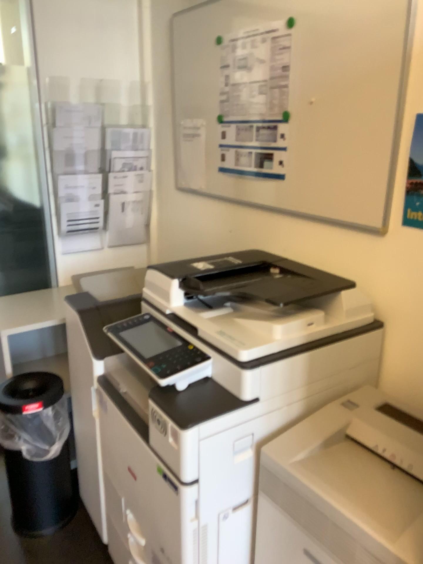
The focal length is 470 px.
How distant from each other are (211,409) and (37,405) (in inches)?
36.3

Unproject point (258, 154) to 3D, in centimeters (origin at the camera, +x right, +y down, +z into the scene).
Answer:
(18, -45, 174)

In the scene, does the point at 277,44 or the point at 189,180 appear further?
the point at 189,180

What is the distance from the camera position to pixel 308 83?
147 cm

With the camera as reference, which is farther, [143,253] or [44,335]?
[143,253]

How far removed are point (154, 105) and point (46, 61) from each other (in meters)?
0.53

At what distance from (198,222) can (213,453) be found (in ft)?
4.27

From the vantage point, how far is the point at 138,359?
1.52 meters

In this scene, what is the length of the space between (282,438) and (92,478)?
3.45 feet

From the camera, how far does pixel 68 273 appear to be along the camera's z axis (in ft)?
7.70

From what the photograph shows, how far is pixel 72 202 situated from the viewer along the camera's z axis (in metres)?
2.24

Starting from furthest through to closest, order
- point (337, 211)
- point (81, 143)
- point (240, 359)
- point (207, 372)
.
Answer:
point (81, 143) > point (337, 211) > point (207, 372) > point (240, 359)

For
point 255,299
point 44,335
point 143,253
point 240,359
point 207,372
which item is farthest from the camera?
point 143,253

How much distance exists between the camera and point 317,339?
4.00ft

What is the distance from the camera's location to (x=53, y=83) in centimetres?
213

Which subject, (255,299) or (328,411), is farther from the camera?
(255,299)

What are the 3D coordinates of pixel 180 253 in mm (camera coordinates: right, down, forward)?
(-154, -116, 2406)

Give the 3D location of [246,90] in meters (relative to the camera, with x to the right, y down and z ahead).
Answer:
(0.13, -0.69, 1.72)

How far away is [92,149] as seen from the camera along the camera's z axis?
2207mm

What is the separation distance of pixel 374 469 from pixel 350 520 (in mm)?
188

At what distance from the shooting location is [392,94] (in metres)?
1.22

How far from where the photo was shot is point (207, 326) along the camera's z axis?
1.26 meters

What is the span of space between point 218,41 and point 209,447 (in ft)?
4.96
